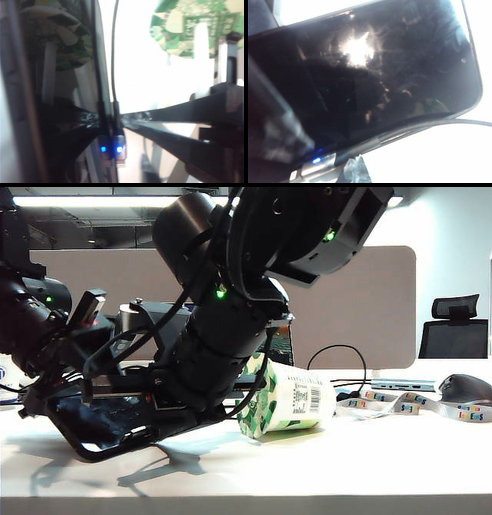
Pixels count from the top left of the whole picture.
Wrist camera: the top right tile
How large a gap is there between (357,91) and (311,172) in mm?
58

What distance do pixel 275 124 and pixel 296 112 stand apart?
0.016 meters

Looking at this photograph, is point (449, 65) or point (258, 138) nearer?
point (258, 138)

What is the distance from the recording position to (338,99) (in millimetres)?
120

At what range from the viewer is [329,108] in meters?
0.118

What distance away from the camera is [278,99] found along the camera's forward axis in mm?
125

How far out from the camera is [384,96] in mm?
129

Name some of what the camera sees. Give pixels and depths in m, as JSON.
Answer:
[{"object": "dark screen", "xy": [373, 76], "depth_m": 0.127}]

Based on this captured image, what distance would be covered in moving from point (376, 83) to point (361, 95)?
1.4 cm

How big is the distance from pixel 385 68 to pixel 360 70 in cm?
1.8

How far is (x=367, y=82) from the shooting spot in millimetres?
126

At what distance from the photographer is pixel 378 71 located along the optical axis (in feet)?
0.417

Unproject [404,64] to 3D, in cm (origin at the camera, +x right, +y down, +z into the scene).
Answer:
(2.4, -2.0, 12.9)

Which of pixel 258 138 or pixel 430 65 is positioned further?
pixel 430 65

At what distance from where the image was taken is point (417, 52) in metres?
0.131

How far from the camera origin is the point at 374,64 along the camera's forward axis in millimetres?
126

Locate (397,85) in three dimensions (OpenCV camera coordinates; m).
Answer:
(0.018, -0.004, 0.129)
